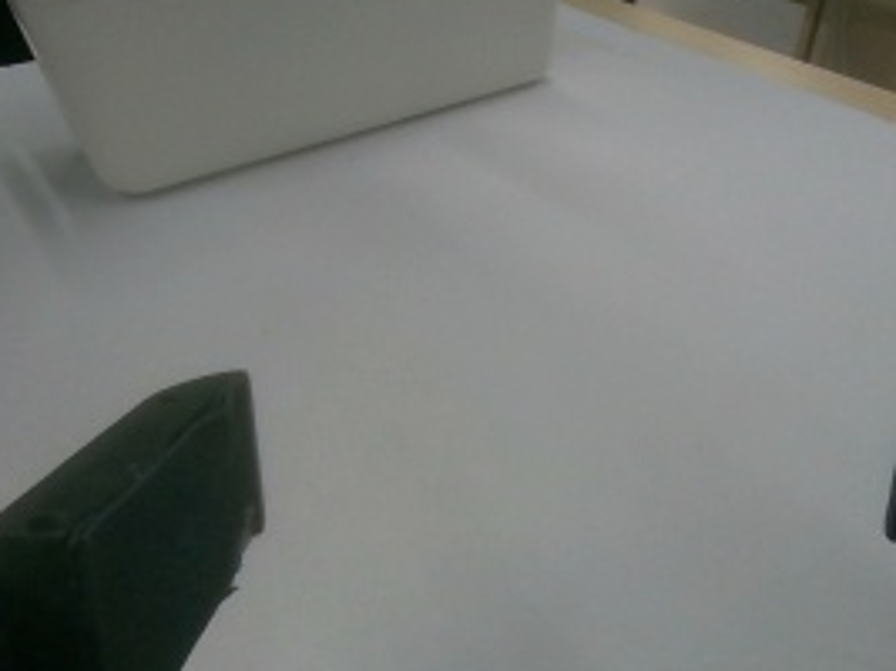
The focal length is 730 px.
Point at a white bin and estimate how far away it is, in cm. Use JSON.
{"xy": [300, 55], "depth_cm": 34.2}
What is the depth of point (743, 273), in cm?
30.3
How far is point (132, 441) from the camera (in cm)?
7.2
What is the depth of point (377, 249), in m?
0.312
